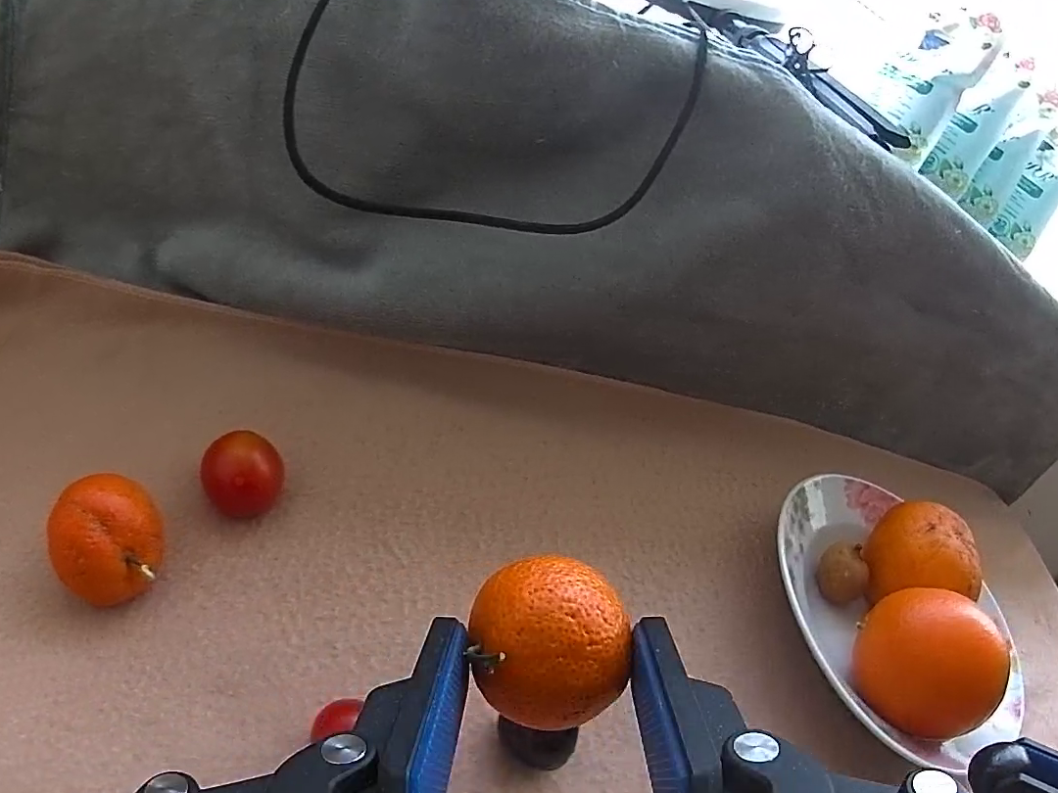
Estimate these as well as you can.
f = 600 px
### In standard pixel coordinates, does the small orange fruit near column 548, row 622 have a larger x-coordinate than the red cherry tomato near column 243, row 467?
yes

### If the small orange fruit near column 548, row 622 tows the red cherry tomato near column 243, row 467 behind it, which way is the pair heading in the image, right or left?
right

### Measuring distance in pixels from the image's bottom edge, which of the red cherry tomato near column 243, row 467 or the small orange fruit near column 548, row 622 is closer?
the small orange fruit

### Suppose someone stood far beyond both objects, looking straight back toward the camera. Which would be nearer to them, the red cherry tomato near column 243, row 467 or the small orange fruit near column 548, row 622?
the red cherry tomato

